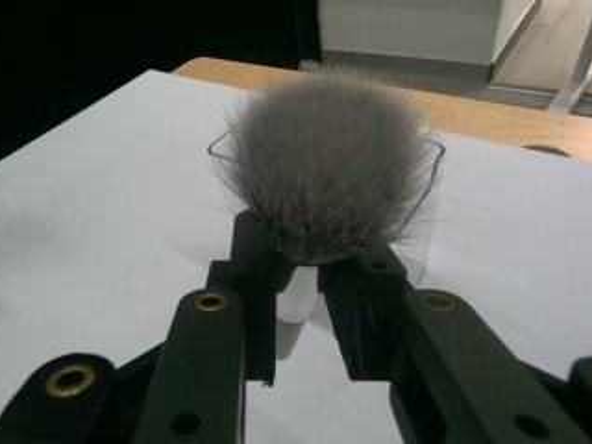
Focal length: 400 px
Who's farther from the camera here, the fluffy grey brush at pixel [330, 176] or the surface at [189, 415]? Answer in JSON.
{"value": "fluffy grey brush at pixel [330, 176]"}
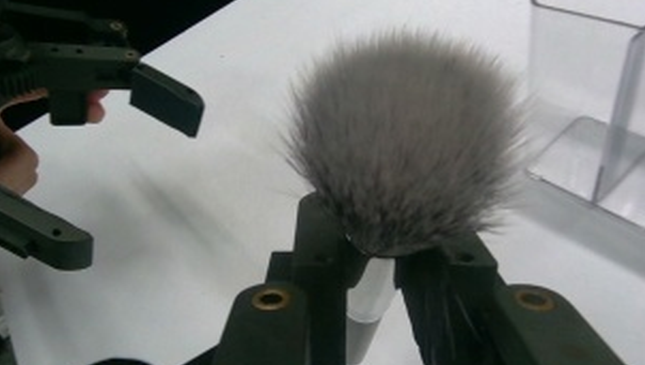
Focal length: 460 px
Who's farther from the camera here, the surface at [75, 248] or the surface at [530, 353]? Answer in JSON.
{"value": "surface at [75, 248]"}
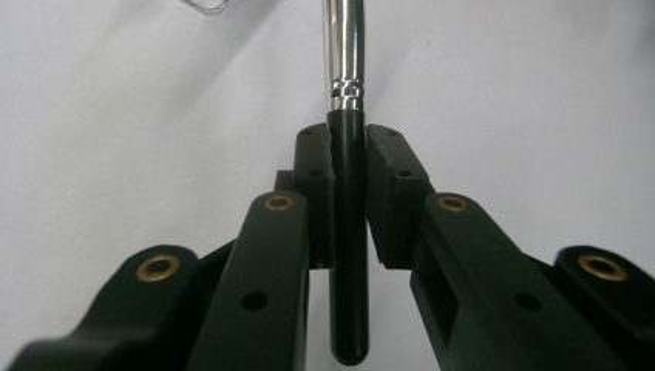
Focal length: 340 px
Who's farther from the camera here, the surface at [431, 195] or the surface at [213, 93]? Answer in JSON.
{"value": "surface at [213, 93]"}
